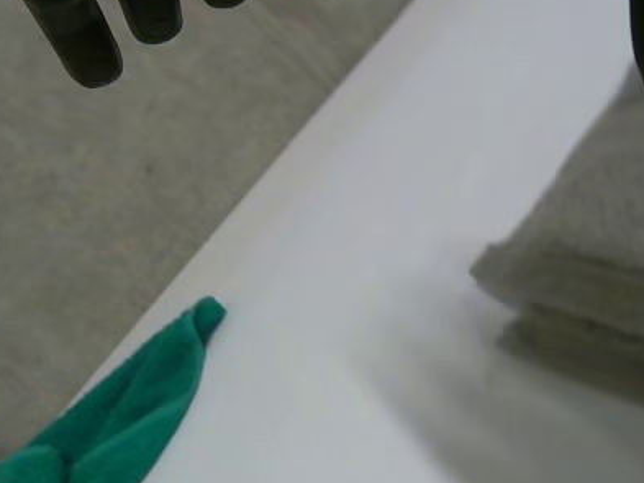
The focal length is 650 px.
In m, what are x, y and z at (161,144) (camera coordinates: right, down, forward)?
(-0.173, -0.105, 0.702)

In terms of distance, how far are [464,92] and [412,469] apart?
28.3 cm

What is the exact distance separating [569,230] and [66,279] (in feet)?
1.897

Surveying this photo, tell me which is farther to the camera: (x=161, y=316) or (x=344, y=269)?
(x=161, y=316)

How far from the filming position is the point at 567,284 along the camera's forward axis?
0.851 ft

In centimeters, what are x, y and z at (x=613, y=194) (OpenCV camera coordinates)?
(12.5, -2.0, 27.1)

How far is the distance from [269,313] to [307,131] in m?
0.313

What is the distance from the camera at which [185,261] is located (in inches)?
29.11

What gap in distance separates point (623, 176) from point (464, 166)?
121 mm

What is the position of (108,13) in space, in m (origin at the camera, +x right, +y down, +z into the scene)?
(-0.215, -0.231, 0.653)

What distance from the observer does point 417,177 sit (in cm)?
42.0

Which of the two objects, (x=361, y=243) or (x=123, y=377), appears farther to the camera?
(x=123, y=377)

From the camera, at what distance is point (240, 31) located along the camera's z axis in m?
0.698

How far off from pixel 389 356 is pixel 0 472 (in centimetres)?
33.1

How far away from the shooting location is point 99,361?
0.739 m

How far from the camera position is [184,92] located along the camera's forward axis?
27.40 inches

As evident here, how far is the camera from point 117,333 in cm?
73.7

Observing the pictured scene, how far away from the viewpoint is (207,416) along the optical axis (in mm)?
424

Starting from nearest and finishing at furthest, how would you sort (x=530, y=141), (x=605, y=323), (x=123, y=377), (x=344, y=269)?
1. (x=605, y=323)
2. (x=530, y=141)
3. (x=344, y=269)
4. (x=123, y=377)

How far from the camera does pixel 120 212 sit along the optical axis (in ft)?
2.318

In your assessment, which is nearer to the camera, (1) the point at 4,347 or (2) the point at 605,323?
(2) the point at 605,323

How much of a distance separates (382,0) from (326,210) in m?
0.352

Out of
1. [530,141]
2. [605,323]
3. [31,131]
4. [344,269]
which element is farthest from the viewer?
[31,131]
